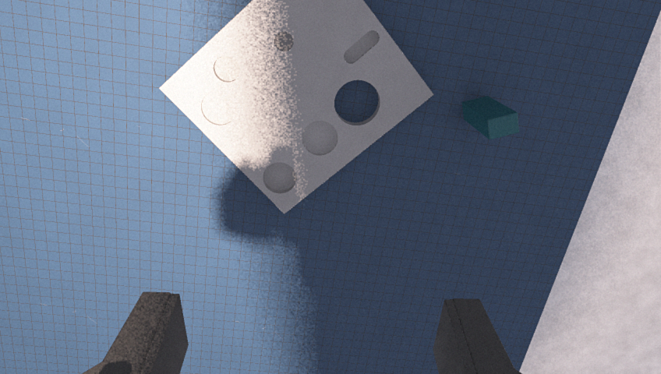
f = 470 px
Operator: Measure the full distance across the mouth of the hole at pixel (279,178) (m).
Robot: Approx. 0.035 metres.
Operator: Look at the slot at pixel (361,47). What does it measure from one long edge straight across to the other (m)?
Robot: Approx. 0.014 metres.
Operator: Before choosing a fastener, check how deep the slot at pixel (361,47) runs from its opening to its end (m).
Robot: Approx. 0.005 metres.
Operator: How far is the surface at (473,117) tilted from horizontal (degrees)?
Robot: Approx. 90 degrees.
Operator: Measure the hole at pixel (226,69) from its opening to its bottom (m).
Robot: Approx. 0.007 metres.
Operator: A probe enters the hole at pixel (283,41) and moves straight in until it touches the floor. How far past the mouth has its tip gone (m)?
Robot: Approx. 0.007 metres.
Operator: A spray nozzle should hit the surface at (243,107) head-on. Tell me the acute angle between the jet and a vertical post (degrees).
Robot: Approx. 0 degrees.
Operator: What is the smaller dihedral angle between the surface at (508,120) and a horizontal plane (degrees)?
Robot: Approx. 1 degree.
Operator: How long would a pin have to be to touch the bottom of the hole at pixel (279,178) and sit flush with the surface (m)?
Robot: Approx. 0.008 metres.
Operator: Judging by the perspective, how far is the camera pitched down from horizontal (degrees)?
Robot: Approx. 67 degrees.
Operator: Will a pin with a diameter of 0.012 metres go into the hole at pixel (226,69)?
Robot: Yep.
